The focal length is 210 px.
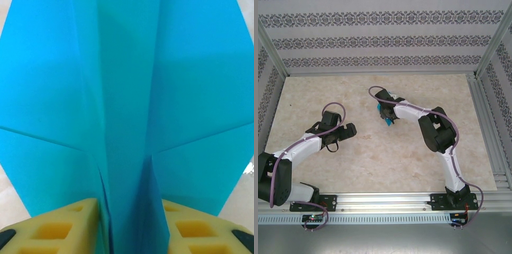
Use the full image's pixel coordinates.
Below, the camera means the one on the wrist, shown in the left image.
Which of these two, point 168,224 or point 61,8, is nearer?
point 168,224

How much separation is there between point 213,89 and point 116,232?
0.073 metres

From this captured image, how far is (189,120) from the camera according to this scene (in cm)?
8.9

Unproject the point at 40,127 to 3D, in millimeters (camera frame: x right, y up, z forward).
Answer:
(-39, 0, 92)

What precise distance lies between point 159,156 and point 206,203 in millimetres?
29

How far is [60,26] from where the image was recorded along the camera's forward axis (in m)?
0.092

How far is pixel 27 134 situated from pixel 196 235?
7.9 cm

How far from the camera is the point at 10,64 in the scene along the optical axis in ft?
0.308

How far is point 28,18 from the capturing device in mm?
92

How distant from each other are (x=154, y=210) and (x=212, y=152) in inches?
1.37

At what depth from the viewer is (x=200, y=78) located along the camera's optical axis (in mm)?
89

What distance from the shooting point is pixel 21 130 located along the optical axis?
9.2 centimetres

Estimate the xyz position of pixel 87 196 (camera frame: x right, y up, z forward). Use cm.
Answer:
(-1.7, -3.0, 8.9)

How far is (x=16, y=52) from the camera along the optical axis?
0.308ft

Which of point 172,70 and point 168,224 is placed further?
point 172,70

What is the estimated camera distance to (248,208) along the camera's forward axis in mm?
91
